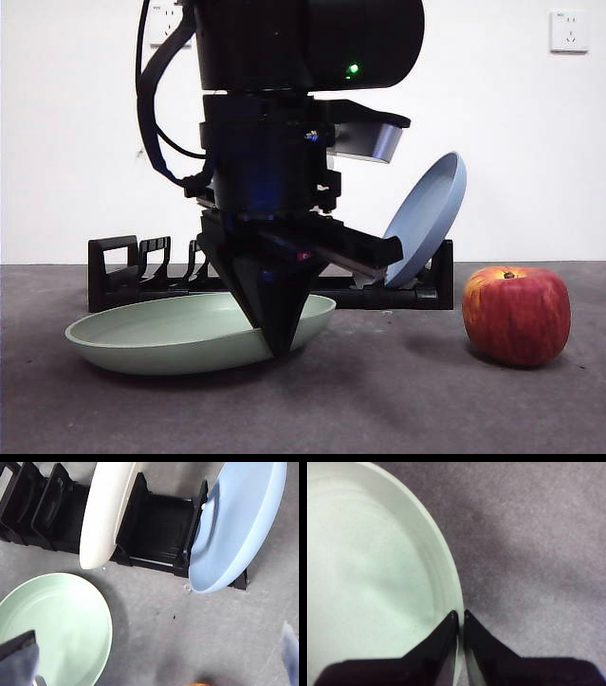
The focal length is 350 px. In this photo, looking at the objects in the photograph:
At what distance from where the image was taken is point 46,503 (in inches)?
20.21

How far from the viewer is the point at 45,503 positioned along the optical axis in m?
0.510

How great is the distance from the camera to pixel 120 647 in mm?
480

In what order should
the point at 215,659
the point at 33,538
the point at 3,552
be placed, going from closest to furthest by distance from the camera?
1. the point at 215,659
2. the point at 33,538
3. the point at 3,552

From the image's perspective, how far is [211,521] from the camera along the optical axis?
18.91 inches

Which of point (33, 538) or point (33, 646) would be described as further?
point (33, 538)

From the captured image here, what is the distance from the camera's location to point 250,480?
0.403m

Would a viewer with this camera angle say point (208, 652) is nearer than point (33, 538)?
Yes

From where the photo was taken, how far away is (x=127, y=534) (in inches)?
19.01

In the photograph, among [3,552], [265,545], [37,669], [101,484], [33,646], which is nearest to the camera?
[33,646]

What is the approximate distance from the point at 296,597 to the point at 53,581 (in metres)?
0.338

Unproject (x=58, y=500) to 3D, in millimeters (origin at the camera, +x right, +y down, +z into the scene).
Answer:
(-138, -113, 546)

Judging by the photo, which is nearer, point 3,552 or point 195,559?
point 195,559

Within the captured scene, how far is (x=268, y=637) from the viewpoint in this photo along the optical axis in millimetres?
432

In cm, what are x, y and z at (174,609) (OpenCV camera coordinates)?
(3.4, 4.8, 47.7)

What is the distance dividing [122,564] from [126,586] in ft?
0.112

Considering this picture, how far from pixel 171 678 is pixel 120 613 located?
11.4 cm

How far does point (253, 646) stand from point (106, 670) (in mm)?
195

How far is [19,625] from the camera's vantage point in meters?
0.530

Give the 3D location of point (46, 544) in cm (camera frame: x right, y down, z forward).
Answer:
(-15.7, -4.5, 54.5)

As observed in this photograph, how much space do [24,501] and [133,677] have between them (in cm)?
31.8

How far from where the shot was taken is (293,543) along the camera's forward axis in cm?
46.0

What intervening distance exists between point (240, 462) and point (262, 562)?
132mm
